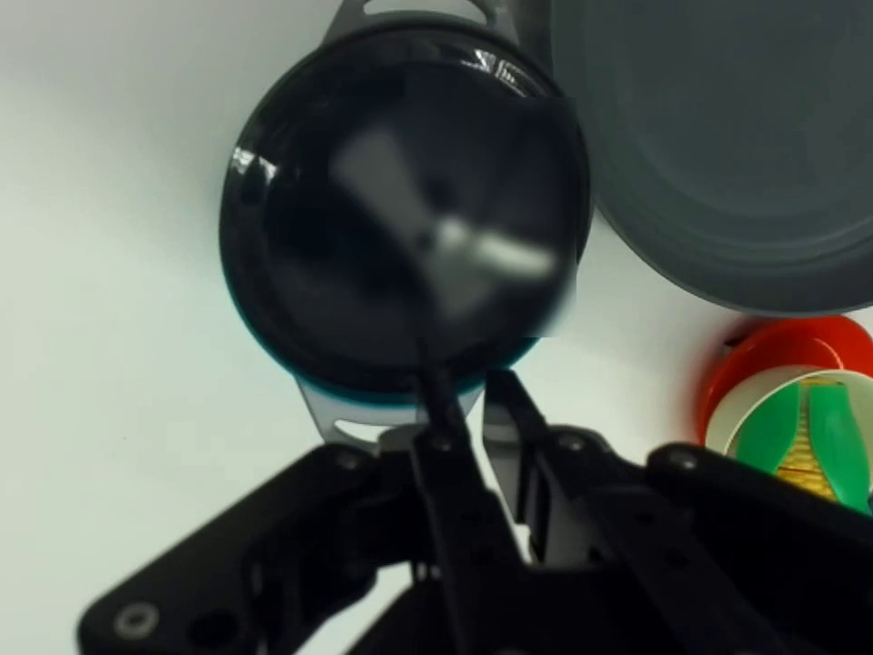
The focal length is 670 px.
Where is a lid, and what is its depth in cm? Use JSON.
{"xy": [322, 265], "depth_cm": 19.1}
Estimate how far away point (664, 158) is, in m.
0.29
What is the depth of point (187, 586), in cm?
9.0
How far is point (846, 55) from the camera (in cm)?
28.8
